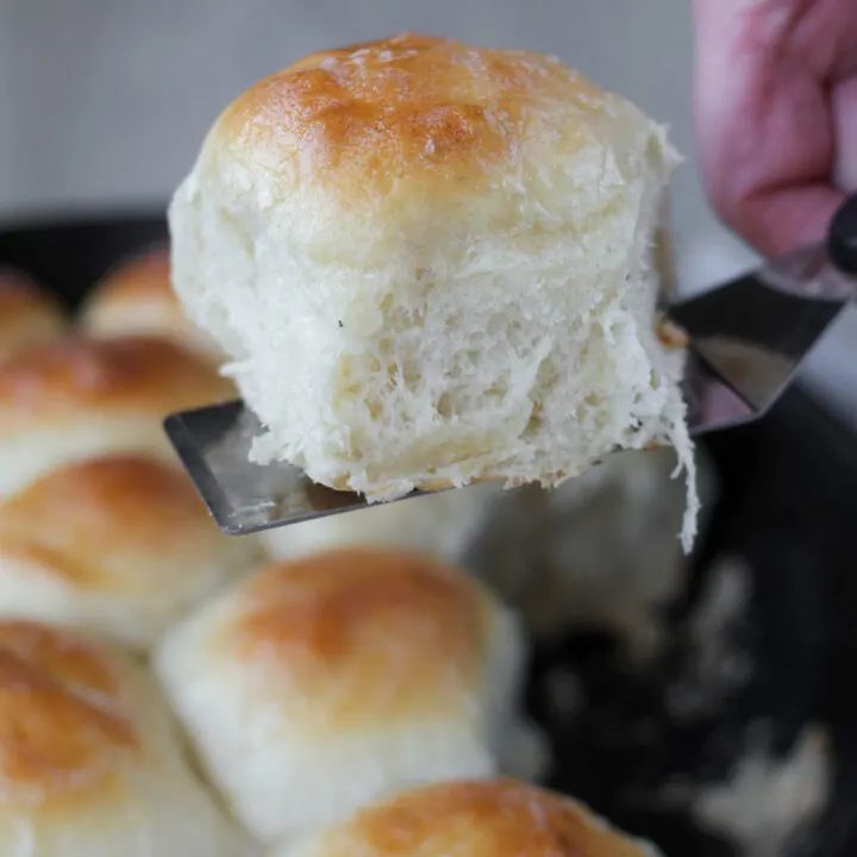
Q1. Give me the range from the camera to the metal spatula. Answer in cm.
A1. about 23.4 cm

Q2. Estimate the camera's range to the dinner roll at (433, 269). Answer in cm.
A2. about 20.3 cm

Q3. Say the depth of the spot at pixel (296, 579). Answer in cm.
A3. about 27.7 cm

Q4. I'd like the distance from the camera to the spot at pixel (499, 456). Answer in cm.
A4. about 21.0 cm

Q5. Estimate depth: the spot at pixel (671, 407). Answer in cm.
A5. about 21.2 cm

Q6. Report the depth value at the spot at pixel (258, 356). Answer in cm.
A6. about 21.8 cm

